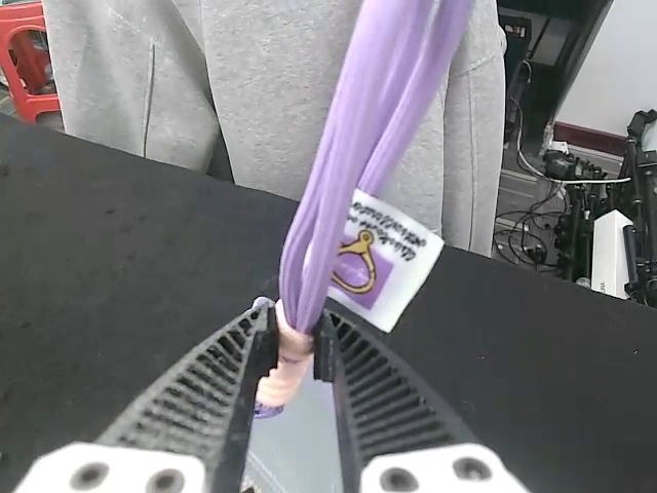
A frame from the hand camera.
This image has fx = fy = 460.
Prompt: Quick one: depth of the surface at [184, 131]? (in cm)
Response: roughly 54.6 centimetres

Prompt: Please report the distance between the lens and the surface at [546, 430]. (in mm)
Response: roughly 349 millimetres

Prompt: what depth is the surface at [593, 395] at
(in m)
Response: roughly 0.364 metres

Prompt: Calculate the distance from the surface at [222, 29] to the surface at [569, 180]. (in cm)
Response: roughly 132.6 centimetres

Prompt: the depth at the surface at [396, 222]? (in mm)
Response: roughly 120 millimetres

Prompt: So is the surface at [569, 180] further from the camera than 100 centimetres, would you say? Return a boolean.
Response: true

